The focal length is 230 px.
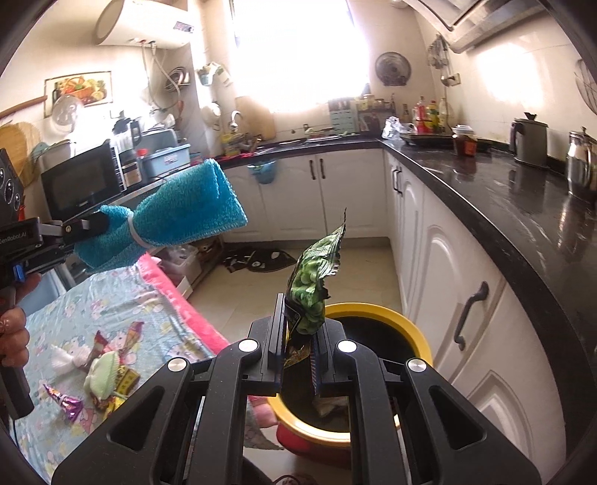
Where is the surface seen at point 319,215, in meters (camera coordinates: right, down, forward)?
(0.156, -0.199, 1.507)

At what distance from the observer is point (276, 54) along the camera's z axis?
1.512 meters

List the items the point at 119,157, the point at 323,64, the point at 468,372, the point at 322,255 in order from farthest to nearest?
1. the point at 323,64
2. the point at 119,157
3. the point at 468,372
4. the point at 322,255

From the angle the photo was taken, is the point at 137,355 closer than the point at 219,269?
Yes

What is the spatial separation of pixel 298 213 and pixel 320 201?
174 millimetres

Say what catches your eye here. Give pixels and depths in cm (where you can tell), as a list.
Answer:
- black countertop (503, 209)
- crumpled green snack bag (317, 283): 8.7 cm
- yellow-rimmed trash bin (410, 324): 34.8 cm
- blanket-covered table (168, 335): 35.0 cm

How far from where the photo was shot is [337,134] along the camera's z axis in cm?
158.1

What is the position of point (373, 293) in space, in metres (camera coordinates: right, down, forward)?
(0.411, 0.257, 1.162)

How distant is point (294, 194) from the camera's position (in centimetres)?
147.2

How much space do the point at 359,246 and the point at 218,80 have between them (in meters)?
1.931

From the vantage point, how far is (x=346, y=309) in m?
0.420

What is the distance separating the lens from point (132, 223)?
0.463ft

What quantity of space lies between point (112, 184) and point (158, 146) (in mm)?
796

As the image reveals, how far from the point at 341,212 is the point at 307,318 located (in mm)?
1427

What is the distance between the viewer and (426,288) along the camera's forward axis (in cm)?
51.9

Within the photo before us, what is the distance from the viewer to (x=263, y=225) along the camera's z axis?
165.3 centimetres

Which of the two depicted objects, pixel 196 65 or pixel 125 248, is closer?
pixel 125 248

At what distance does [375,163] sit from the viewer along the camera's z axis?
4.085 ft
